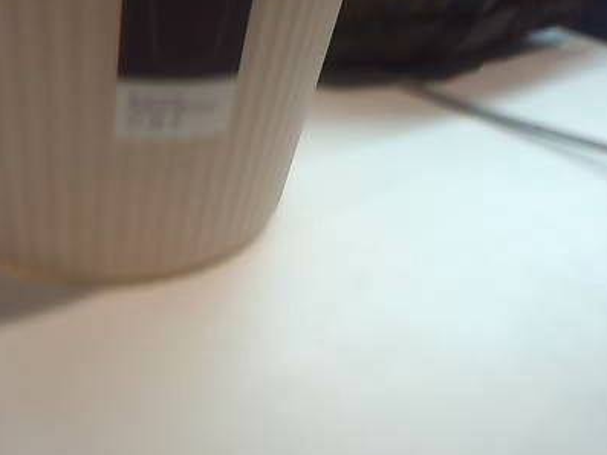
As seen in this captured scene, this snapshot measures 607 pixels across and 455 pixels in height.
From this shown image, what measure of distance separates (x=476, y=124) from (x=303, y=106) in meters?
0.227

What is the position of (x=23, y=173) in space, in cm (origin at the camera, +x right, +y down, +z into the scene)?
(-10.2, -2.0, 24.8)

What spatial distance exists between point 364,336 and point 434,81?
0.307 meters

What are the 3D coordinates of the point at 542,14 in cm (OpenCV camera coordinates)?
(19.4, -17.4, 60.4)

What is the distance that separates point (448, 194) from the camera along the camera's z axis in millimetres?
414

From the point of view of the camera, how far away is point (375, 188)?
40.4 centimetres

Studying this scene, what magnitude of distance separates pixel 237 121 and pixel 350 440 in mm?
126

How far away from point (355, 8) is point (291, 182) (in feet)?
0.475

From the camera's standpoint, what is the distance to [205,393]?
0.253 m

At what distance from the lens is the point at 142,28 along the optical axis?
0.717 ft

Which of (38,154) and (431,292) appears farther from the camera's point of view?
(431,292)

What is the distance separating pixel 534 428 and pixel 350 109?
0.270 metres

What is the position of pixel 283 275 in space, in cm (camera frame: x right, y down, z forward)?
(-0.9, 2.2, 32.1)

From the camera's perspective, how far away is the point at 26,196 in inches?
10.05

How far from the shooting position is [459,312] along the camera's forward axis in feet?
1.067

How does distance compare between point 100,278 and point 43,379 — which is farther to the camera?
point 100,278

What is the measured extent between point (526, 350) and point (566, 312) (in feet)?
0.138

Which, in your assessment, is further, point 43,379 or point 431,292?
point 431,292

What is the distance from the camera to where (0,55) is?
8.62 inches

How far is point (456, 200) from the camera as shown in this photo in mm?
410

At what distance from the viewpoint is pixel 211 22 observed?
0.227 meters

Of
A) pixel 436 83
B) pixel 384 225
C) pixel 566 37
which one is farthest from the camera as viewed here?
pixel 566 37

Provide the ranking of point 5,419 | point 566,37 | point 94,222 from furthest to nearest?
point 566,37
point 94,222
point 5,419
